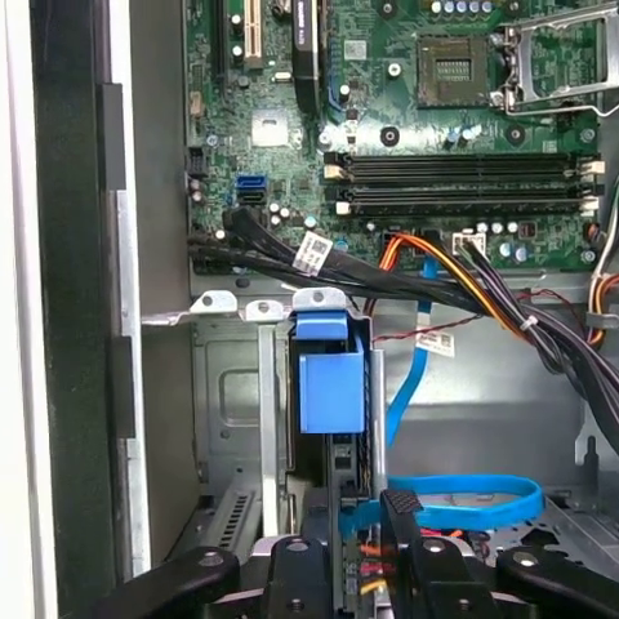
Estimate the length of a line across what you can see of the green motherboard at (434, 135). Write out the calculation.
Real size ≈ 24.3 cm
Edges: (187, 135), (596, 135)
Size in pixels = 596 - 187 = 409 px
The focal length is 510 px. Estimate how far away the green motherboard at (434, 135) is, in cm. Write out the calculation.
Depth = focal length · real size / size in pixels = 510 · 24.3 / 409 = 30.3 cm
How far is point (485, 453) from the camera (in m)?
0.330
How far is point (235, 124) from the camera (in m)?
0.303
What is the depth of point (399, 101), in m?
0.303
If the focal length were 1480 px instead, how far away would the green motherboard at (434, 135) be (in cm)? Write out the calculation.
Depth = focal length · real size / size in pixels = 1480 · 24.3 / 409 = 87.9 cm
